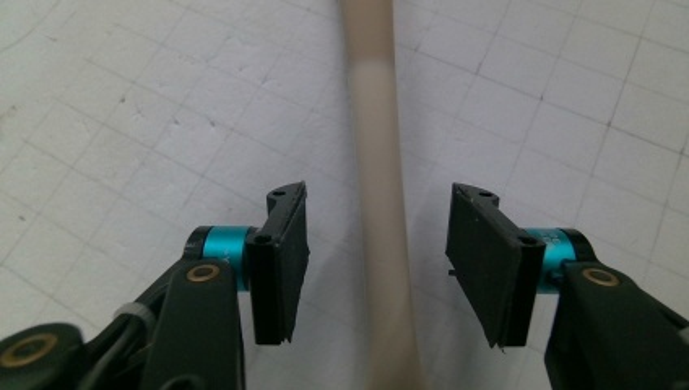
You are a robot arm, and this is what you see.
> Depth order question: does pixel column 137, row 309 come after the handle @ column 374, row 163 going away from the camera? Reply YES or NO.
NO
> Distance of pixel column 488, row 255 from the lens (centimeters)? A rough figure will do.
about 8 cm
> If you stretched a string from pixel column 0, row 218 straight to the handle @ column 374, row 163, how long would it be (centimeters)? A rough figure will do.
about 14 cm
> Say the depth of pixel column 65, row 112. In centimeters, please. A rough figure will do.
about 14 cm
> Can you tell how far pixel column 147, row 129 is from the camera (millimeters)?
about 133 mm
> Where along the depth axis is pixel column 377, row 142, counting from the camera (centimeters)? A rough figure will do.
about 12 cm
